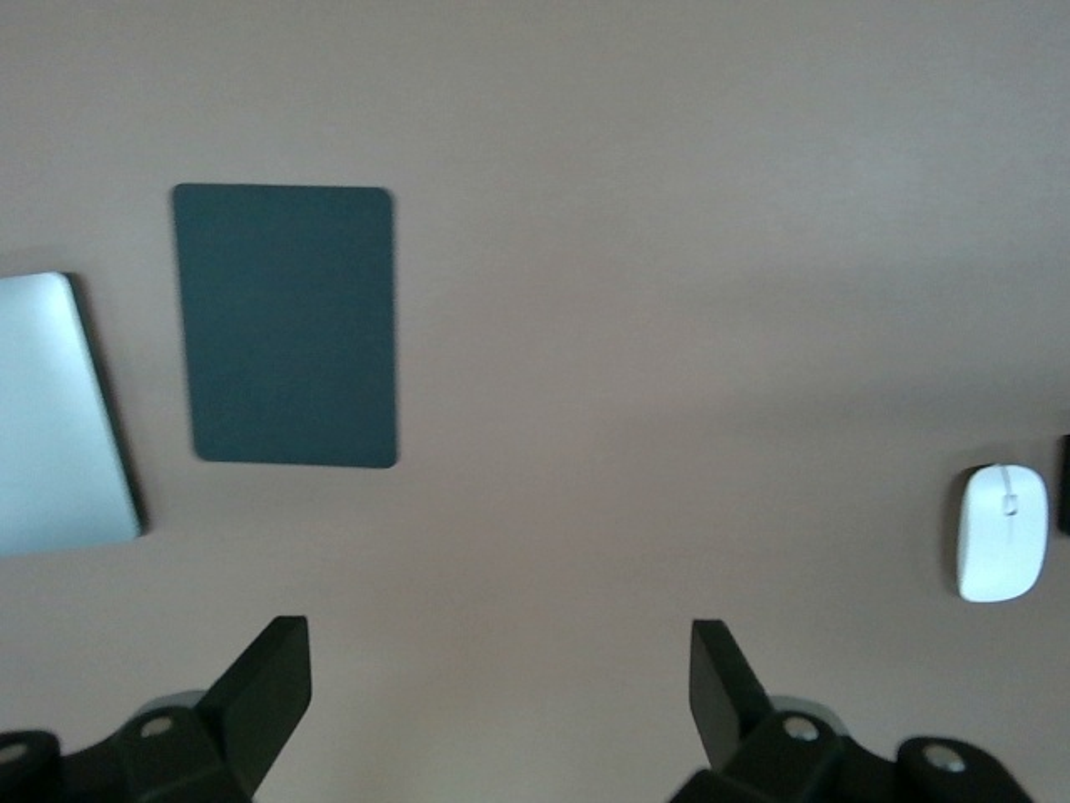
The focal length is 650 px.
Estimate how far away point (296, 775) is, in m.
0.57
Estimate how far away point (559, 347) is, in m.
0.48
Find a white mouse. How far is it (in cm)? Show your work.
Location: (1005, 502)
Edges: (1003, 465), (1003, 599)
Apparent size = 599 - 465 = 134 px
True size ≈ 10.7 cm
Depth = focal length × true size / apparent size = 650 × 10.7 / 134 = 51.9 cm
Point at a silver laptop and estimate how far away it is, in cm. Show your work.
Location: (64, 492)
Edges: (39, 275), (71, 546)
Apparent size = √((71 - 39)² + (546 - 275)²) = 273 px
True size ≈ 21.5 cm
Depth = focal length × true size / apparent size = 650 × 21.5 / 273 = 51.2 cm
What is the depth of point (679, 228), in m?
0.46
